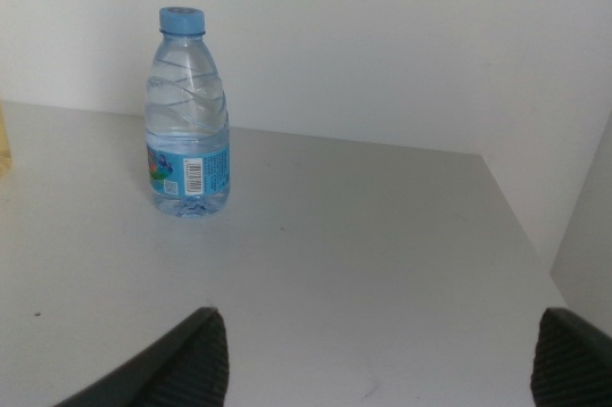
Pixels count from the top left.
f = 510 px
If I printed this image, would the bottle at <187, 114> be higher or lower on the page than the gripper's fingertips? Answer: Higher
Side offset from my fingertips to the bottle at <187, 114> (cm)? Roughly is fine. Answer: Left: 14 centimetres
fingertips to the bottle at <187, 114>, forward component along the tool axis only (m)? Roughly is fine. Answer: Approx. 0.30 metres
